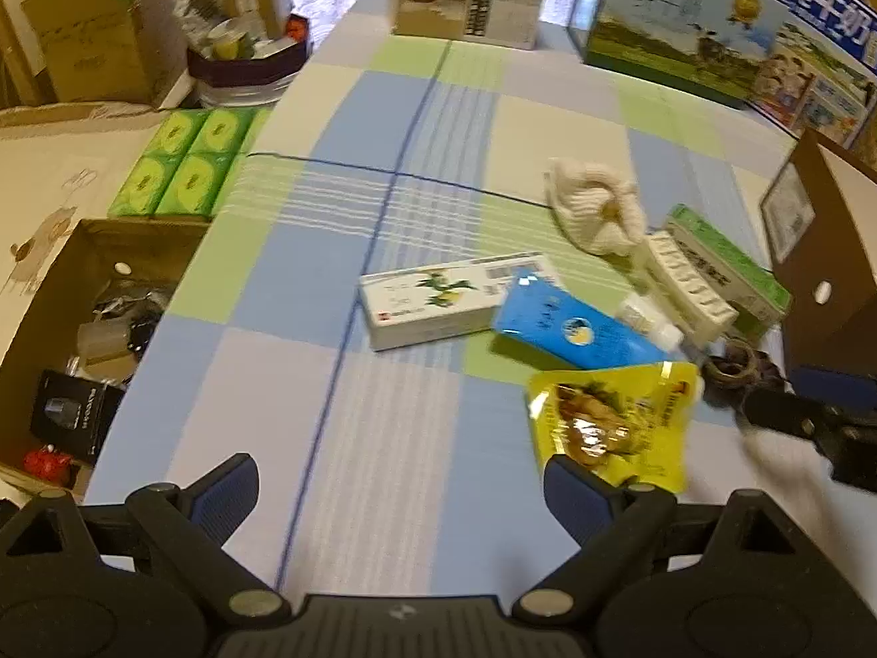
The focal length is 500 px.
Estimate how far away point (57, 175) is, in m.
0.767
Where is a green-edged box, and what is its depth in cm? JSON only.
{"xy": [143, 190], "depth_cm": 60.9}
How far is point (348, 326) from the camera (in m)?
0.304
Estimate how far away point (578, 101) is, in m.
0.490
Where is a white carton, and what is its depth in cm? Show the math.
Pixel: (436, 302)
Edge pixels: (456, 262), (469, 333)
Apparent size = √((469 - 456)² + (333 - 262)²) = 72 px
True size ≈ 4.5 cm
Depth = focal length × true size / apparent size = 500 × 4.5 / 72 = 31.2 cm
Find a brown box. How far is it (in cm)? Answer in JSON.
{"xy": [157, 250], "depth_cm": 58.3}
